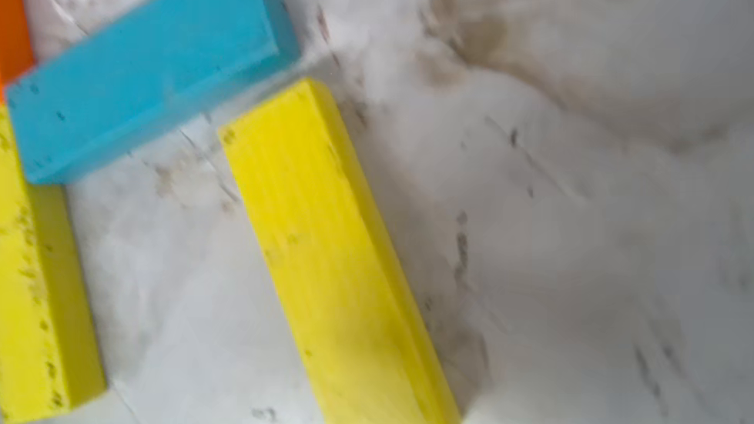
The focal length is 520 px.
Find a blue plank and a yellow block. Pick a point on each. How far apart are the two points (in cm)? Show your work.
Blue plank: pixel (207, 41), depth: about 13.4 cm
Yellow block: pixel (387, 403), depth: about 12.1 cm
Difference in the image plane: about 9.5 cm
Depth difference = 13.4 - 12.1 = 1.3 cm
Distance = sqrt(difference in the image plane^2 + depth difference^2) = sqrt(9.5^2 + 1.3^2) = 9.6 cm
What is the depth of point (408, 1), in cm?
13.3
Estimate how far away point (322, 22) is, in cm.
14.1
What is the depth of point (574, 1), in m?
0.121
